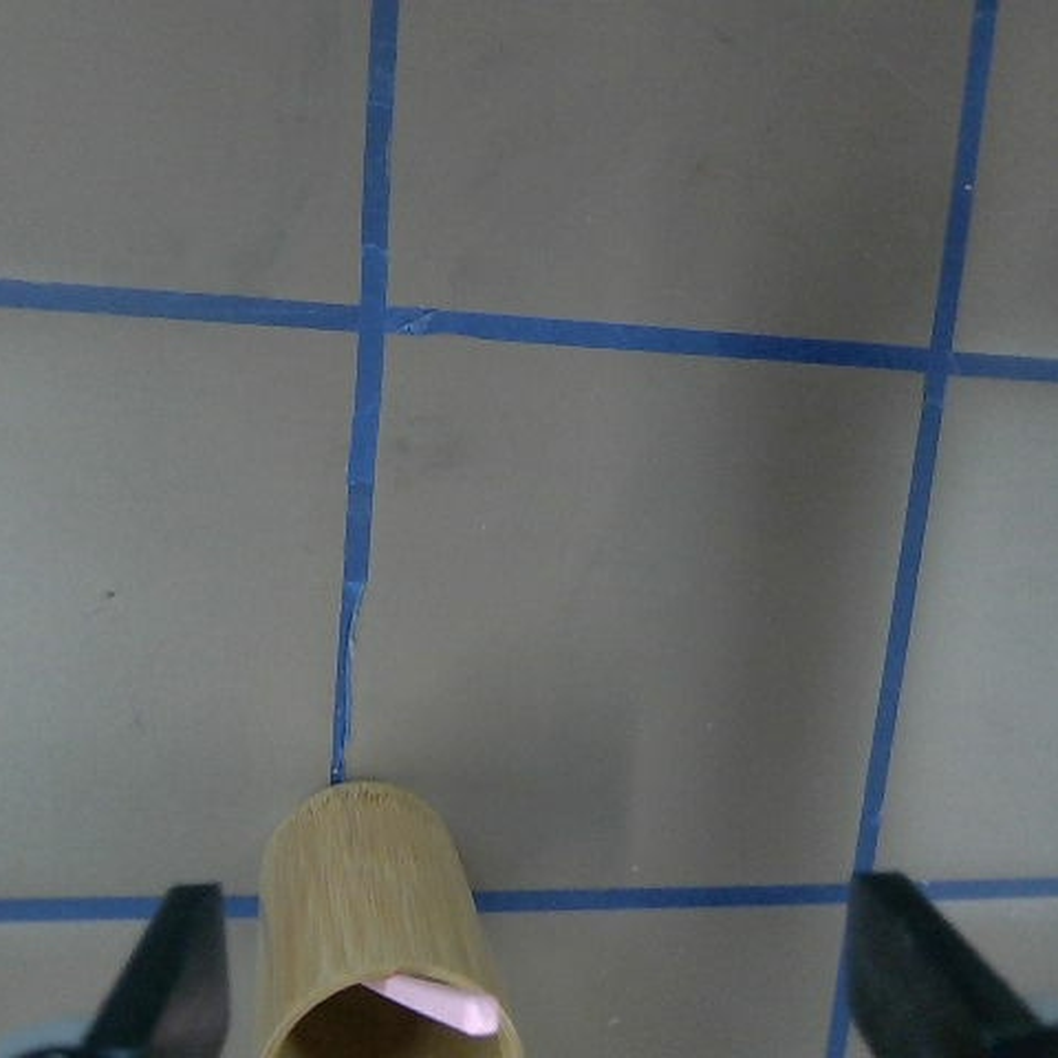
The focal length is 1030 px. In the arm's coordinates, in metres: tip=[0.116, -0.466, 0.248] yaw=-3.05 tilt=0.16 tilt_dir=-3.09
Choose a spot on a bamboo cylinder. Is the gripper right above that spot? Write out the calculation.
Bamboo cylinder: pixel (364, 891)
Going straight down, the gripper lands at: (386, 604)
Gap right in the picture ≈ -0.016 m
Gap up in the picture ≈ -0.079 m
Picture right, in the arm's axes = (cos(yaw), sin(yaw)) = (cos(-3.05), sin(-3.05)) = (-0.996, -0.091)
Picture up, in the arm's axes = (-sin(yaw), cos(yaw)) = (0.091, -0.996)
Move = gap right × picture right + gap up × picture up = -0.016 × (-0.996, -0.091) + (-0.079) × (0.091, -0.996) = (0.009, 0.080) m
Target = tip + move = (0.116, -0.466) + (0.009, 0.080) = (0.125, -0.386) m
Length of the move = √(0.009² + 0.080²) = 0.081 m
Lined up (within 0.02 m)? 0.081 ≥ 0.02, so no
